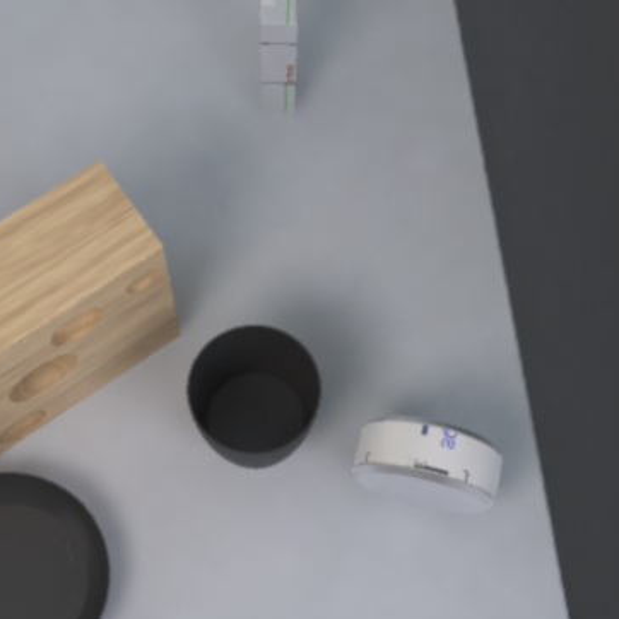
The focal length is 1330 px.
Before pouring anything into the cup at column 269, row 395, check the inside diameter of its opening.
75 millimeters.
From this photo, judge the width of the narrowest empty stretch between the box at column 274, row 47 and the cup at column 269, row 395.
177 millimeters.
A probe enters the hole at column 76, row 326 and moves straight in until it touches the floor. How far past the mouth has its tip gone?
9 millimeters.
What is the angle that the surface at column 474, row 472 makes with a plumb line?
54 degrees.
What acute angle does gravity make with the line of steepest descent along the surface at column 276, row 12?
89 degrees.
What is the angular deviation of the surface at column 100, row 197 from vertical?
90 degrees.
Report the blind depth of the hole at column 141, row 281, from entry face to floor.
3 millimeters.
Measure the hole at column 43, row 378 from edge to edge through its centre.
46 millimeters.
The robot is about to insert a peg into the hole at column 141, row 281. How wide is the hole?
21 millimeters.
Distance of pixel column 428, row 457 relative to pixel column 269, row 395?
132 millimeters.
